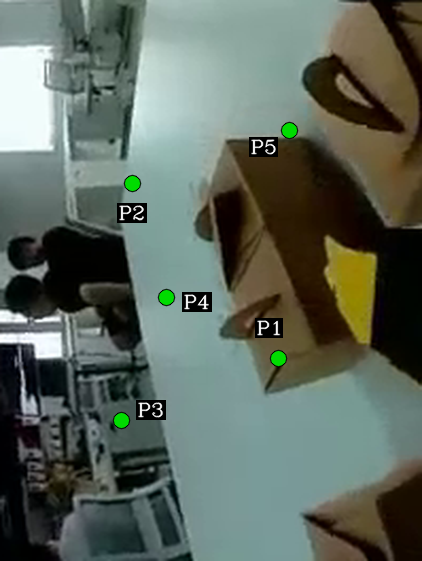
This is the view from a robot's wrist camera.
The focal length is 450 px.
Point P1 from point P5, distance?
It's about 22.5cm.
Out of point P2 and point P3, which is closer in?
Should be point P2.
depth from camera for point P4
That's 94.3cm.
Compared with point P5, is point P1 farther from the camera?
no
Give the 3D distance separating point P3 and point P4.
Roughly 250.9cm in a straight line.
